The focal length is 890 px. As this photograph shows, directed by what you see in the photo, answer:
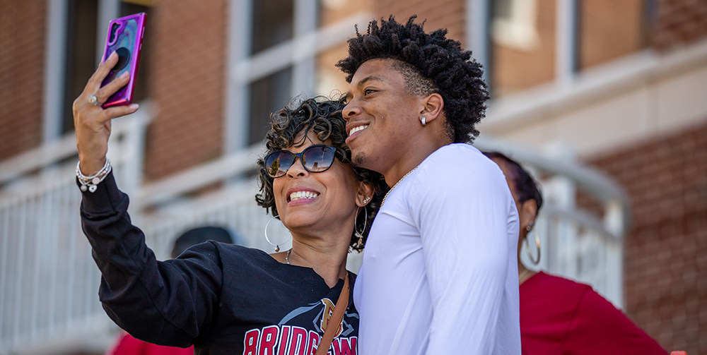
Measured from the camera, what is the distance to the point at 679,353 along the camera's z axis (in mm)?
2736

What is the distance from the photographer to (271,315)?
2.65 metres

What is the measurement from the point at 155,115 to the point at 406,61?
305 inches

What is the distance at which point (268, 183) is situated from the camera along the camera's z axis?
315 centimetres

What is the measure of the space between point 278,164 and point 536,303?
1.26m

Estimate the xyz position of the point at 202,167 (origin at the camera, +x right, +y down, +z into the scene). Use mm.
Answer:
(-1532, -100, 9078)

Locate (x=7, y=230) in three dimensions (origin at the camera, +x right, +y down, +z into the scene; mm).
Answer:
(-3105, 476, 8023)

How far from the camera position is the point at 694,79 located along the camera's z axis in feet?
23.4

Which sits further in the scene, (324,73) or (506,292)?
(324,73)

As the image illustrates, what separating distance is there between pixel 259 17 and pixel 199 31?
0.68 meters

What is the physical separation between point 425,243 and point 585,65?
6.03 m

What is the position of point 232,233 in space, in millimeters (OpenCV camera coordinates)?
(-706, 329, 5207)

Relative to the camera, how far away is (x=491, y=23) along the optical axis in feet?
26.8

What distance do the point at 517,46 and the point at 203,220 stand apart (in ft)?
10.8

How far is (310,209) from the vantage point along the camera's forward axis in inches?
115

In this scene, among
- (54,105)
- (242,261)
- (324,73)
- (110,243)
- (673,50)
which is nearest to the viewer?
(110,243)

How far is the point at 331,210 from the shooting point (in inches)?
117

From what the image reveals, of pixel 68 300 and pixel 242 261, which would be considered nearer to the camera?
pixel 242 261

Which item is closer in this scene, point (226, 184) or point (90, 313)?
point (90, 313)

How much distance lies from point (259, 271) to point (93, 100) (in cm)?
79

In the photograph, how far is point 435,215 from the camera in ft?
7.54

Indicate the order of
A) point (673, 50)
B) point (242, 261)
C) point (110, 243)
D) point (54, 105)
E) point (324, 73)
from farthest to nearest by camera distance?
point (54, 105)
point (324, 73)
point (673, 50)
point (242, 261)
point (110, 243)

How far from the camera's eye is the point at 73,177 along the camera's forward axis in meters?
7.99
